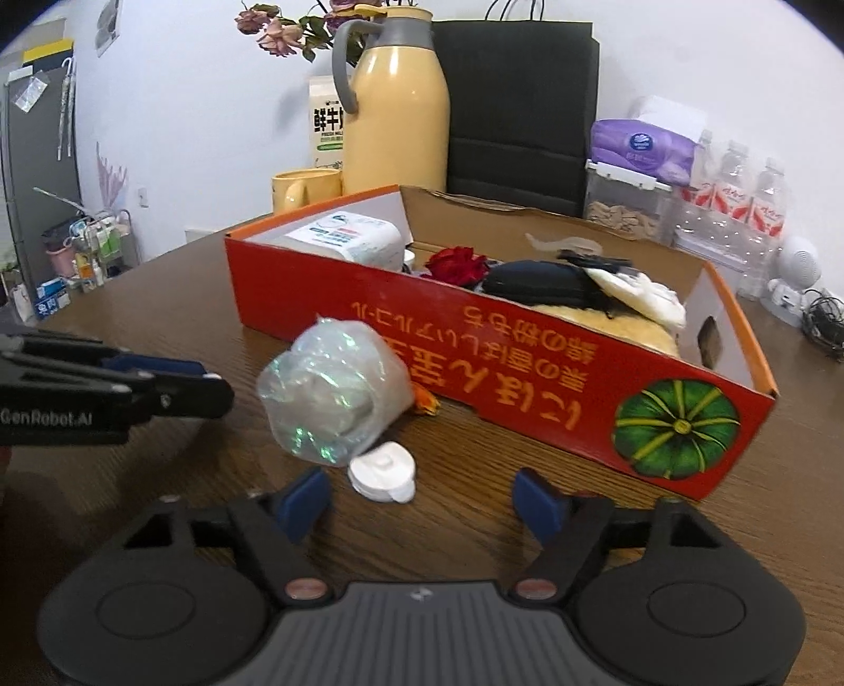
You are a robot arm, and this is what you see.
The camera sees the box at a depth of 6.8 in.
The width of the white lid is 1.1 in.
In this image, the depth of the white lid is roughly 6.3 in.
